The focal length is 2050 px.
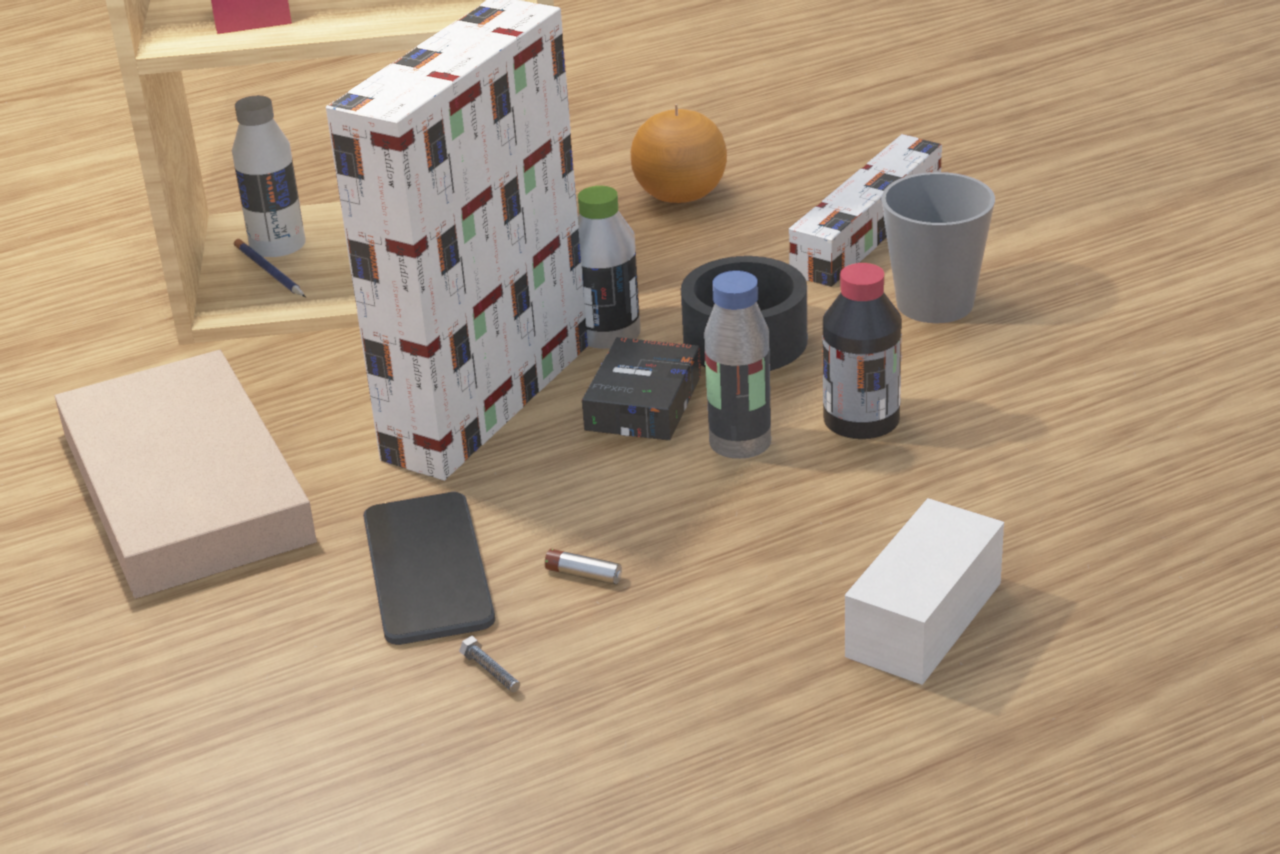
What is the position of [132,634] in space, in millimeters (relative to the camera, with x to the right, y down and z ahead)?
(-327, 134, 1322)

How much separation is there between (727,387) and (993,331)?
0.868ft

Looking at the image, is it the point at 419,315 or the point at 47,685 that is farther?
the point at 419,315

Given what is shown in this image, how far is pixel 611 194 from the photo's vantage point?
1.533 meters

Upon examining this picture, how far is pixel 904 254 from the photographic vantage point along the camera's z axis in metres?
1.554

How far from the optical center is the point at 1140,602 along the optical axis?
1.293 meters

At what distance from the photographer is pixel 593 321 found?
1.568 meters

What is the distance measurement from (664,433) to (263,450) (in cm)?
28.3

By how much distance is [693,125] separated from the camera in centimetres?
172.9

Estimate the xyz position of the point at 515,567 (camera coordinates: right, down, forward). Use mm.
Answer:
(-82, 93, 1358)

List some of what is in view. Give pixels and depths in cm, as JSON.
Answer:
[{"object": "block", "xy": [923, 590], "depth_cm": 123.8}]

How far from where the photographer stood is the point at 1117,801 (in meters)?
1.150

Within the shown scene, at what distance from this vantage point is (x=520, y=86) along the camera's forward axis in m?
1.406

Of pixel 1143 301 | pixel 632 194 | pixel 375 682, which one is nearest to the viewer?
pixel 375 682

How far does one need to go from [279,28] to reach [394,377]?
0.297m

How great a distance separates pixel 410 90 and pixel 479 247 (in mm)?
132

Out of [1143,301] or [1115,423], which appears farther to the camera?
[1143,301]

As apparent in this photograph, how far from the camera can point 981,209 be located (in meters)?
1.575
